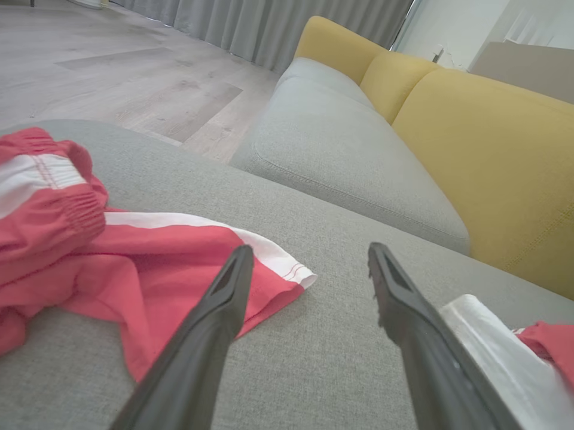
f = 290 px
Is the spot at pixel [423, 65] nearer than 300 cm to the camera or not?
Yes.
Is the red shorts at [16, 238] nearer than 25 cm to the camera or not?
Yes.
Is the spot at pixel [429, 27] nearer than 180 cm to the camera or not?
No.
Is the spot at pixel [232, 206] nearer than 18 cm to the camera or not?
No.
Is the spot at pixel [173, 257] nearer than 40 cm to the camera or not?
Yes.
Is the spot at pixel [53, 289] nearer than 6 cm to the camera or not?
No.
